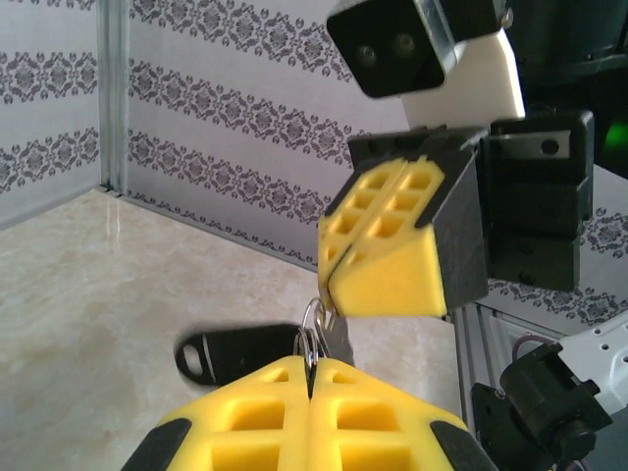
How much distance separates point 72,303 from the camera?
0.489m

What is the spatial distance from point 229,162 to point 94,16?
1.067 ft

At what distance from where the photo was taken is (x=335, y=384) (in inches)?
3.04

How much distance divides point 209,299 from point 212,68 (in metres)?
0.399

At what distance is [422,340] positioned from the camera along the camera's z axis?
0.592 m

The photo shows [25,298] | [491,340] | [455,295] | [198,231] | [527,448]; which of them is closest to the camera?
[455,295]

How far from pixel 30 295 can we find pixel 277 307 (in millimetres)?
321

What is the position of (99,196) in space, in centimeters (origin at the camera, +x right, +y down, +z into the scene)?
(-39.0, -7.9, 72.0)

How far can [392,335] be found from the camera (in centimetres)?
58.7

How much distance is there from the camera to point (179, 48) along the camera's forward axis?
666mm

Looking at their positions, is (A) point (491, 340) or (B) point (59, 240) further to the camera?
(A) point (491, 340)

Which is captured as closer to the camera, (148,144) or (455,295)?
(455,295)

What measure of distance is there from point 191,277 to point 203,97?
13.00 inches

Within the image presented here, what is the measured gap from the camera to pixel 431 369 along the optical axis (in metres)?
0.544

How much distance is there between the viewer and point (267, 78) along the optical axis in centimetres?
64.7

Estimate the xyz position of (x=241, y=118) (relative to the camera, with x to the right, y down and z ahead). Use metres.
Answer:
(-0.117, -0.216, 0.690)

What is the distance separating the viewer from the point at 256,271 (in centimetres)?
64.1

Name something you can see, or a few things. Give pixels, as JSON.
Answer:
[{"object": "keyring", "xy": [314, 327]}]
